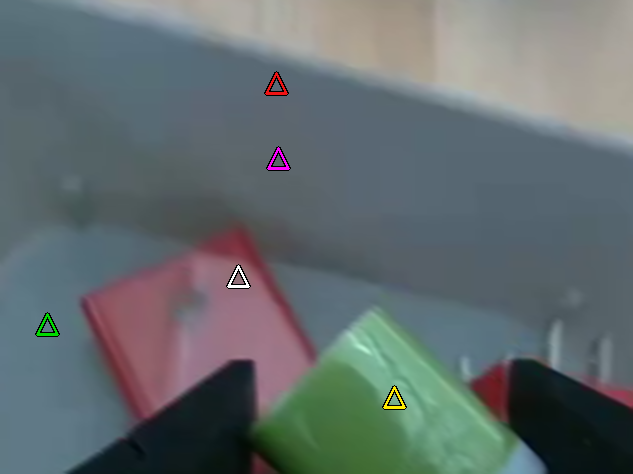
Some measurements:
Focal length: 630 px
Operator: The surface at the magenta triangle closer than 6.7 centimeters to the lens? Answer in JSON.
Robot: {"answer": false}
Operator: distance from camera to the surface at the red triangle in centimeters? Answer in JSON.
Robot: {"answer_cm": 13.8}
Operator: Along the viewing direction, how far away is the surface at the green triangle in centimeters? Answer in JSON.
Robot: {"answer_cm": 16.9}
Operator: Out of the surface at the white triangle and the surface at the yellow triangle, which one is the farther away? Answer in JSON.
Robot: {"answer": "surface at the white triangle"}
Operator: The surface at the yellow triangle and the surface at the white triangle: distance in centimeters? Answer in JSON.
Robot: {"answer_cm": 8.6}
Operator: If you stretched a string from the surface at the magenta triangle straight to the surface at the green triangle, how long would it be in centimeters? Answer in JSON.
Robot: {"answer_cm": 7.8}
